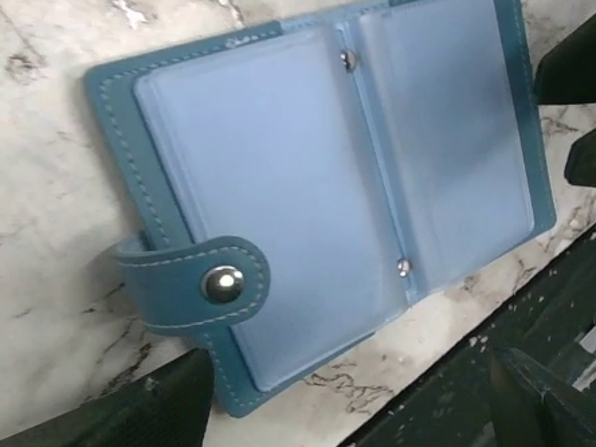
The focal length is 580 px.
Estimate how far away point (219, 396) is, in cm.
17.1
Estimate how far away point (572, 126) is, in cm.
26.3
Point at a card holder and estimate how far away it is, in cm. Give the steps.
Location: (324, 136)
Edge pixels: (292, 19), (370, 335)
Span in pixels = √((370 − 292)² + (335 − 19)²) = 325 px
Actual span ≈ 10.0 cm
Distance from the camera = focal length × actual span / span in pixels = 580 × 10.0 / 325 = 17.8 cm
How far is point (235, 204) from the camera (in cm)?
16.2
